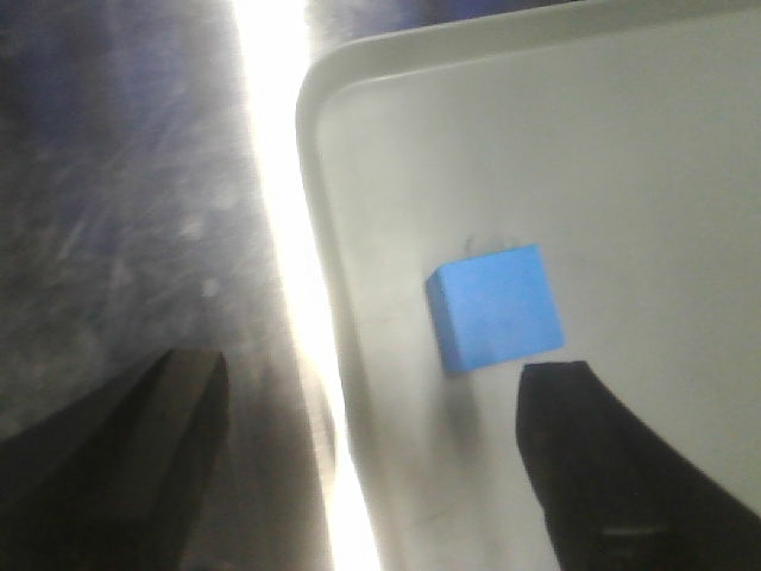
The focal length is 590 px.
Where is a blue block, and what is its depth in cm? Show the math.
Position in the image: (492, 306)
Edges: (434, 323), (550, 293)
Apparent span = sqrt((550 - 434)^2 + (323 - 293)^2) = 120 px
Physical span ≈ 4.1 cm
Distance from the camera = focal length * physical span / apparent span = 590 * 4.1 / 120 = 20.2 cm
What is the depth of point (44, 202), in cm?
22.3
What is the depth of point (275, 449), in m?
0.21
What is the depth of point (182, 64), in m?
0.24
